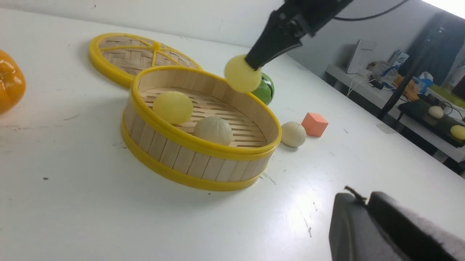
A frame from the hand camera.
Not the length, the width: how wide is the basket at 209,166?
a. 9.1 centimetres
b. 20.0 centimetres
b

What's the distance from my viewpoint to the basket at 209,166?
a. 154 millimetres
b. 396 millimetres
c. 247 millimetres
b

